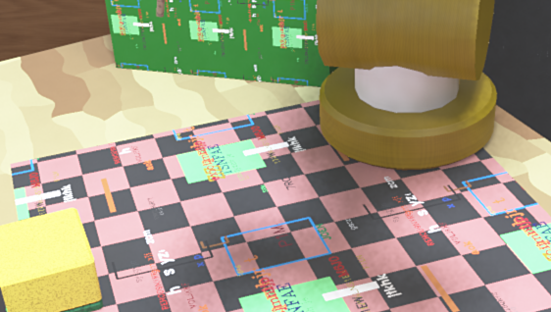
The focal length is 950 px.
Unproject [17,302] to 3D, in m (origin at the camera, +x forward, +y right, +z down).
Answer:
(0.571, -0.158, 0.090)

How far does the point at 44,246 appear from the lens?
0.590 m

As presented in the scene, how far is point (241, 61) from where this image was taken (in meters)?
0.838

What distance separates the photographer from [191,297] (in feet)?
1.980

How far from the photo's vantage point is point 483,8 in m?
0.675

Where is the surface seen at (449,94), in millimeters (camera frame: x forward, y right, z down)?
(722, 131, -46)

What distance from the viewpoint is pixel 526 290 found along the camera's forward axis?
594 millimetres

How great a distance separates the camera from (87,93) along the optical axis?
0.844 metres

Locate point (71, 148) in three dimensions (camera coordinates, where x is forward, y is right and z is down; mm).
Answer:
(766, -166, -6)

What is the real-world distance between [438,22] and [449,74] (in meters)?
0.048

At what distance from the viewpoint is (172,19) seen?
836 mm

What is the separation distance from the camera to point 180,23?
0.835 meters

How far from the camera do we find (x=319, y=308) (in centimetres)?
58.9

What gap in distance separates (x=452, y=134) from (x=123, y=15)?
1.066ft
